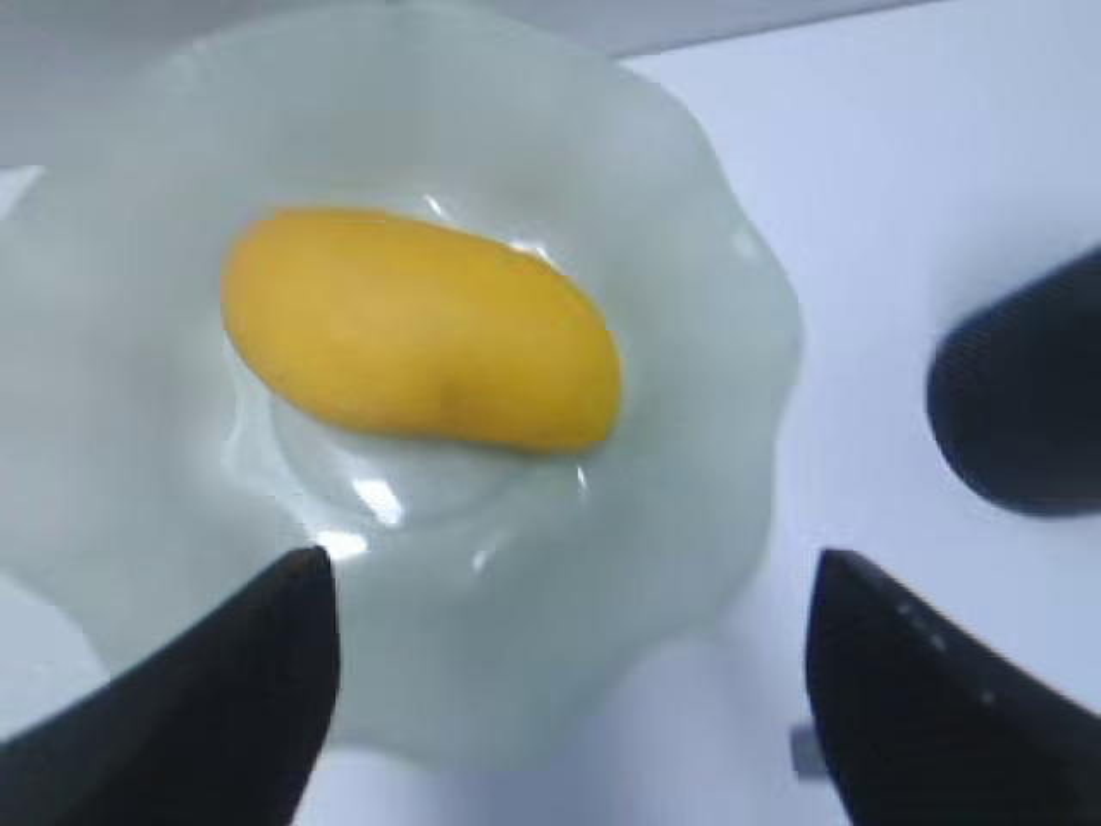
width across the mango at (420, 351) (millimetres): 59
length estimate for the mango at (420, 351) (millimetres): 107
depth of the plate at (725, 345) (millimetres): 239
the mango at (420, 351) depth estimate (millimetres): 215
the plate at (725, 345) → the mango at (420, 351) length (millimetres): 86
